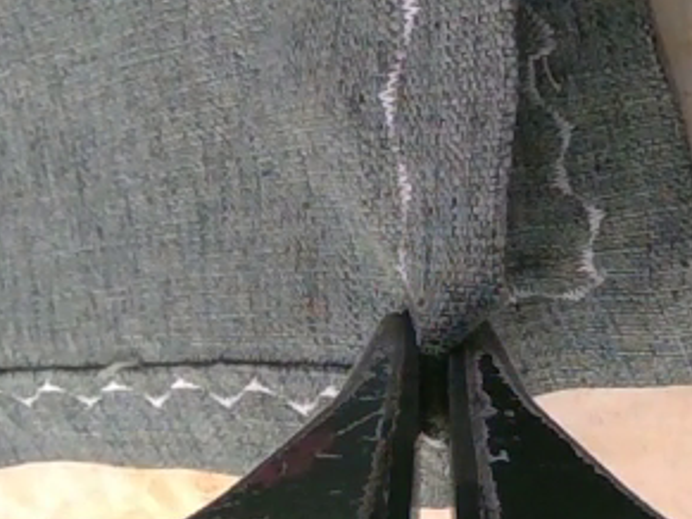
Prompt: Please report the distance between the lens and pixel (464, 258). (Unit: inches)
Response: 5.9

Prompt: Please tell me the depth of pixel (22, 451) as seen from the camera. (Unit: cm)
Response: 26.0

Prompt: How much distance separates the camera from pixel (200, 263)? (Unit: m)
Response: 0.213

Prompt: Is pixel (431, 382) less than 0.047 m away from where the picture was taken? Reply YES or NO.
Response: NO.

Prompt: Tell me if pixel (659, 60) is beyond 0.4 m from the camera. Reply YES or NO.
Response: NO.

